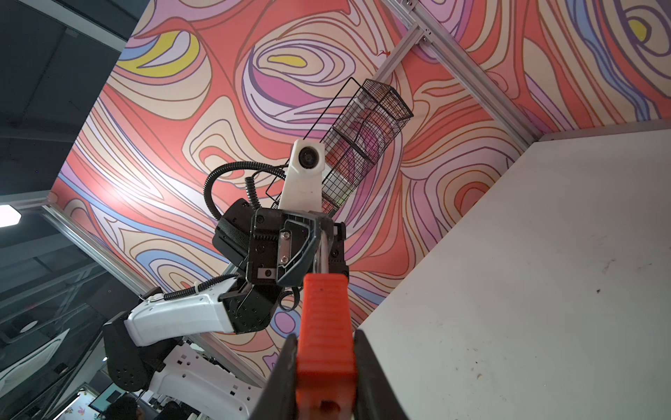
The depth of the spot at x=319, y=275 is 0.111 m.
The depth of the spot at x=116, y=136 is 0.665 m.
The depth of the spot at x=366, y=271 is 0.703 m.
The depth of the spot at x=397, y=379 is 0.427 m.
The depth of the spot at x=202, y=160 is 0.666 m.
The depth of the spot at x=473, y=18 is 0.487 m.
